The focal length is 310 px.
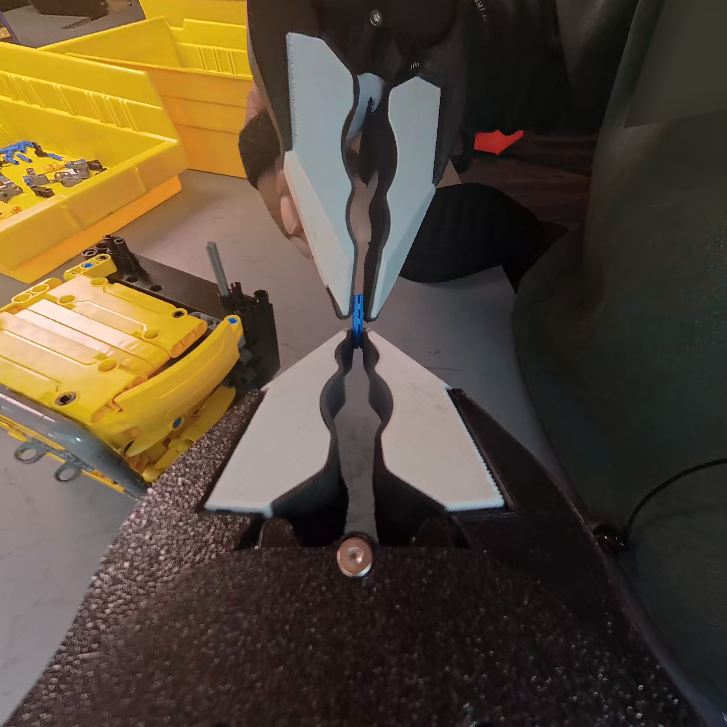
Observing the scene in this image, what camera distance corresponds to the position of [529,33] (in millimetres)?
219

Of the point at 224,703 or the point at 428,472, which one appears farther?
the point at 428,472

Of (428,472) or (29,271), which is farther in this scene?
(29,271)

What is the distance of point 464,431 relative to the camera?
0.082m

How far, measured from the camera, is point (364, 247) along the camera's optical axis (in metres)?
0.312

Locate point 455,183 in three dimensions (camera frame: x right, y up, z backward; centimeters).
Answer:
(11.8, 23.2, -39.3)

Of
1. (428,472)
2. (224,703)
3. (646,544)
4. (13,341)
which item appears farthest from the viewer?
(646,544)

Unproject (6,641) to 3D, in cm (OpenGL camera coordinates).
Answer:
(-16.0, -12.5, -13.7)

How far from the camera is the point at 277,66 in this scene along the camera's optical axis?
0.109m

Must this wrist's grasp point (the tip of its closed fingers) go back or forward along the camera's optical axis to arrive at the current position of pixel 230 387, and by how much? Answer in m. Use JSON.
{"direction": "forward", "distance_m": 0.022}

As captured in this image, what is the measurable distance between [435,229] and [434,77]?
7.07 inches

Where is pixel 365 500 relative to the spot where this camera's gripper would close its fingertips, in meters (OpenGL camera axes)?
(0.001, -0.094, -0.024)

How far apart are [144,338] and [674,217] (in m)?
0.247

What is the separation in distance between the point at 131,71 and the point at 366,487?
42.8cm

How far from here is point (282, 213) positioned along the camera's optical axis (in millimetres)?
154

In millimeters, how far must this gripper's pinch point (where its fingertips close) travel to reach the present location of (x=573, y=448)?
145

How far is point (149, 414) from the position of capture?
0.118 metres

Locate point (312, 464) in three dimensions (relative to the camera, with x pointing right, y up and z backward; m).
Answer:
(-0.012, -0.024, -0.072)

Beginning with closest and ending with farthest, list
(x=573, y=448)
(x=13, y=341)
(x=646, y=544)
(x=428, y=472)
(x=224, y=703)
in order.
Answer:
(x=224, y=703)
(x=428, y=472)
(x=13, y=341)
(x=646, y=544)
(x=573, y=448)

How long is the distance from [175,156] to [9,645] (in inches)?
15.64

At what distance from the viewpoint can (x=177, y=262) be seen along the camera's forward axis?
29.0cm

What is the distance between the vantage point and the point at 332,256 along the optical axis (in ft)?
0.405

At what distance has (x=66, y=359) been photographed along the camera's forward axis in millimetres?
118

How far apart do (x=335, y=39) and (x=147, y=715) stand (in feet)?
0.631

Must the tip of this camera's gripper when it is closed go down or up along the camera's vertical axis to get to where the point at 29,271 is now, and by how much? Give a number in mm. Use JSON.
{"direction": "up", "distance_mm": 63}

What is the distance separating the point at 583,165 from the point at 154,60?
2.513m
